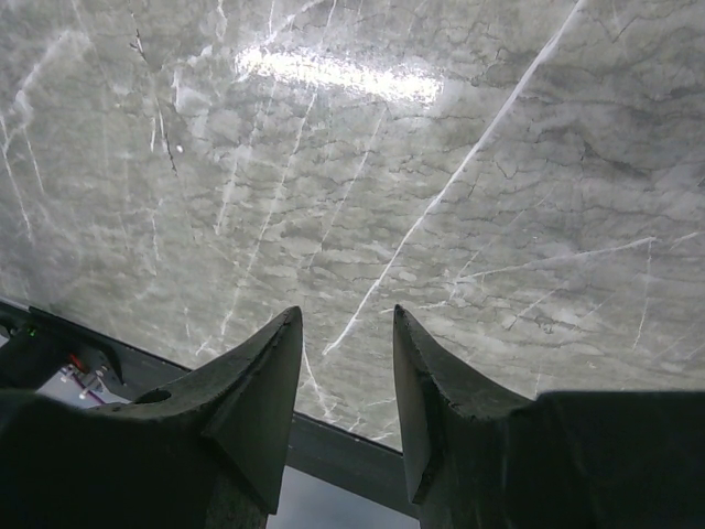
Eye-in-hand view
Measure how much further back the surface at x=312, y=422 is relative to the surface at x=560, y=254. Answer: 8.0in
Report the depth value at the surface at x=255, y=75. Answer: 8.0in
How far is the surface at x=408, y=384 from me, looking through this camera? Answer: 3.8in
Give me the range from the camera to the surface at x=527, y=119. Answer: 6.8in
How far is the surface at x=555, y=246 from where the picture was taken? Answer: 7.9in
From this vantage point, how far off is the surface at x=260, y=457? Answer: 3.6in
